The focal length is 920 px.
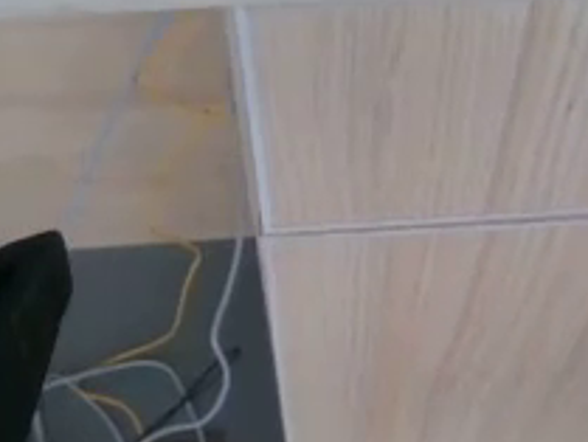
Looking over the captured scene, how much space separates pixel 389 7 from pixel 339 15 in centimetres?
1.5

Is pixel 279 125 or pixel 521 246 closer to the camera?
pixel 279 125

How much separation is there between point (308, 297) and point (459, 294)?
71mm

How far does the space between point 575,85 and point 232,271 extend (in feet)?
2.899

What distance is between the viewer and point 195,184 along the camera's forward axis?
109.1 centimetres

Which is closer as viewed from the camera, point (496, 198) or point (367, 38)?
point (367, 38)

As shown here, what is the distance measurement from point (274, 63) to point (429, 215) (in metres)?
0.110

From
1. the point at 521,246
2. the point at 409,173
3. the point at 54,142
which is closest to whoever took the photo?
the point at 409,173

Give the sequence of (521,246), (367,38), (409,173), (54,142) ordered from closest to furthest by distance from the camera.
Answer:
(367,38)
(409,173)
(521,246)
(54,142)

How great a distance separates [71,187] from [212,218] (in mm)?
167

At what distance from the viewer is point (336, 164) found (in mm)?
340

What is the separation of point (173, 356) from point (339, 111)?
2.751ft

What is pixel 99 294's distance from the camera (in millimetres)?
1157

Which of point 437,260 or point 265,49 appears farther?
point 437,260

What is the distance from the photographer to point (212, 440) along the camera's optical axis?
3.521 ft

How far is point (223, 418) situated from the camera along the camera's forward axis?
1084 millimetres

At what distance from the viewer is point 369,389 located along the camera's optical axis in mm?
521

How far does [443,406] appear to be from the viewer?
21.73 inches

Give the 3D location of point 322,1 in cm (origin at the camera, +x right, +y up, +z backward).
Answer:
(0.8, 6.2, -27.3)

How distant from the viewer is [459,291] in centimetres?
42.8

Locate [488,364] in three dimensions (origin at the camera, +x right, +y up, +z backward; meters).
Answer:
(0.106, -0.079, -0.506)

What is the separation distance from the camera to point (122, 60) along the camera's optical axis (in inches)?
36.49

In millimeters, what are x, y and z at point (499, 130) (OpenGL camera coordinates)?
(73, 32, -331)
